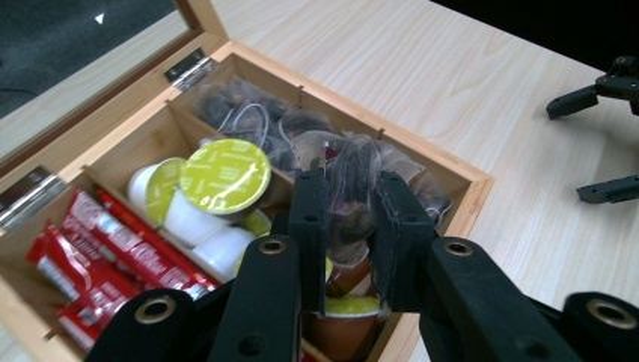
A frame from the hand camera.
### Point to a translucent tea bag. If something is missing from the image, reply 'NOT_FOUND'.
[354, 172]

